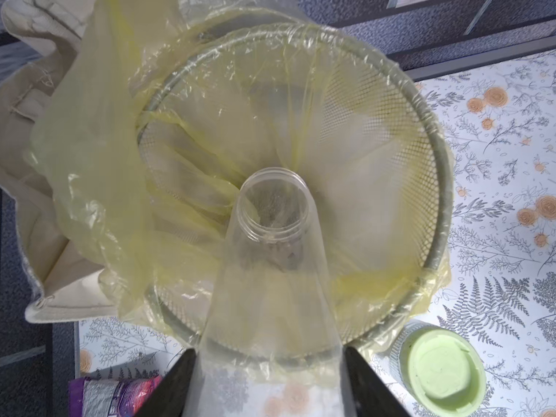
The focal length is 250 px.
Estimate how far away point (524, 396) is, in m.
0.362
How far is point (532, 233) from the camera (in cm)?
40.5
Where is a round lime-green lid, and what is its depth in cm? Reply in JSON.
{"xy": [442, 369], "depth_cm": 26.1}
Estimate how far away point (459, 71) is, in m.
0.482
